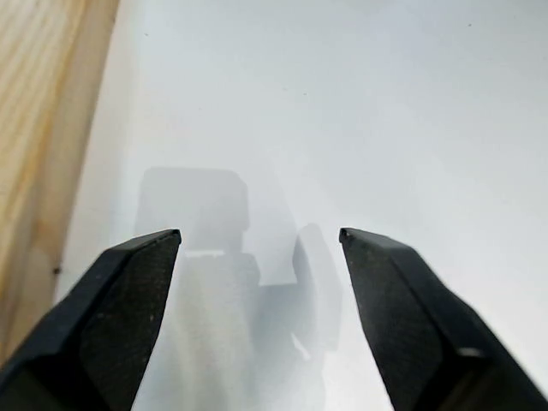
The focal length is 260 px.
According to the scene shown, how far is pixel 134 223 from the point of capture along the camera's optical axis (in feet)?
0.386

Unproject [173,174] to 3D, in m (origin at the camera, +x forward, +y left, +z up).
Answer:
(0.129, 0.048, 0.023)

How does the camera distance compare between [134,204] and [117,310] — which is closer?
[117,310]

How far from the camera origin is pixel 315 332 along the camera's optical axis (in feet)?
0.371

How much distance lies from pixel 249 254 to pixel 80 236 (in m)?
0.073

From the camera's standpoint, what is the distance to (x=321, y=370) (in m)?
0.108

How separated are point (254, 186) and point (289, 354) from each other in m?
0.079

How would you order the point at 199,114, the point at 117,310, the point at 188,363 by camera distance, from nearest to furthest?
the point at 117,310
the point at 188,363
the point at 199,114

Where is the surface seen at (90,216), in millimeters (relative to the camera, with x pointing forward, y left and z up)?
(115, 79, 2)

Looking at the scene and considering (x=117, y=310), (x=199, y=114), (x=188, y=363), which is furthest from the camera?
(x=199, y=114)

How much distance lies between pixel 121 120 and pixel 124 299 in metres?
0.108

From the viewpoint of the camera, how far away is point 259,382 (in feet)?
0.337

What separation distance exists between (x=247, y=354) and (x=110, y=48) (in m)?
0.182

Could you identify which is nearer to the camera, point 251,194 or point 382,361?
point 382,361

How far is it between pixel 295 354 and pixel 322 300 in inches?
0.99

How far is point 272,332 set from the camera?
4.34 inches

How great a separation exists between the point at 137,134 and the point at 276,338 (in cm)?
12.0

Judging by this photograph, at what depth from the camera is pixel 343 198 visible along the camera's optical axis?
0.140 m

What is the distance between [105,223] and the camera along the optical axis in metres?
0.116

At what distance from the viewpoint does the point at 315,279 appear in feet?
0.400

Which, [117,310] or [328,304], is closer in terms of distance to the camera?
[117,310]

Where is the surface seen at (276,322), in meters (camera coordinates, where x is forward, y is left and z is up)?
(0.112, -0.002, -0.044)

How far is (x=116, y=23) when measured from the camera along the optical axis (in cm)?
15.9
